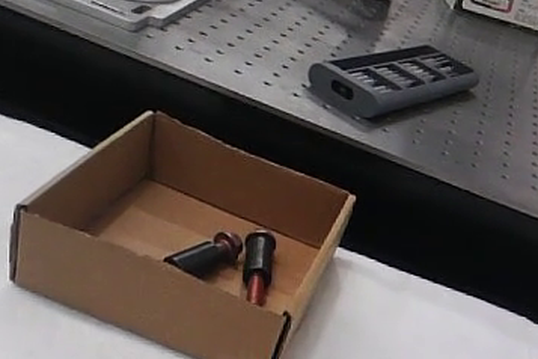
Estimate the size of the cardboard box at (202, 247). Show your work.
Real span ≈ 15.3 cm
Edges: (48, 182), (312, 293)
Span in the image = sqrt((312 - 48)^2 + (293 - 182)^2) = 286 px
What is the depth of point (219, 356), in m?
0.390
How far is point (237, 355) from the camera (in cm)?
38.7
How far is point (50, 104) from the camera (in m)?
0.589
